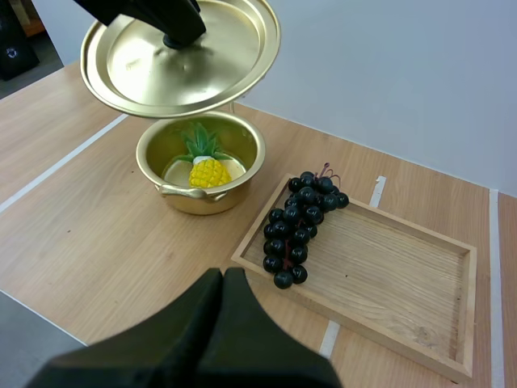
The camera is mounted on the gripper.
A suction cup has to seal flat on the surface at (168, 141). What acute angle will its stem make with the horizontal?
Around 10°
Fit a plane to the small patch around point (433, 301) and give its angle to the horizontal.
Around 0°
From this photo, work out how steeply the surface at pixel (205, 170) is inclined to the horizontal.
Around 8°
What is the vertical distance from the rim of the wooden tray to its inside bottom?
Around 0.7 inches
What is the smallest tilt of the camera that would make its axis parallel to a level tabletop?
Around 49°
